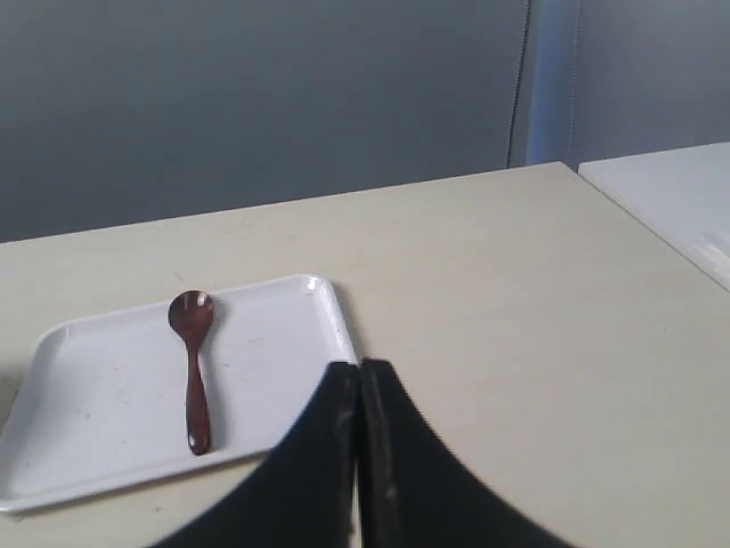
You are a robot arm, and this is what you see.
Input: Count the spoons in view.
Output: There is one spoon.
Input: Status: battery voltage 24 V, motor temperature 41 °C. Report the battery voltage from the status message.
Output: 24 V
Input: how about the point at 353,104, is it farther than 0.46 m from the camera
Output: Yes
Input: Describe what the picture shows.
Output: A dark reddish-brown spoon lies in a white tray on a light-coloured table, with a grey partition behind and dark gripper fingers at the bottom edge.
Input: Along the viewing direction, how far away is the spoon at 195,365, in m? No need to be exact. Leave out the unit.
Output: 0.44
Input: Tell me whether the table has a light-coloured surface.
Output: Yes, it does.
Input: distance camera the point at 19,401
Give it in m. No need to be exact. Leave out the unit.
Output: 0.43
Input: For the point at 191,65 and the point at 340,497, whose distance to the camera is larger?
Output: point at 191,65
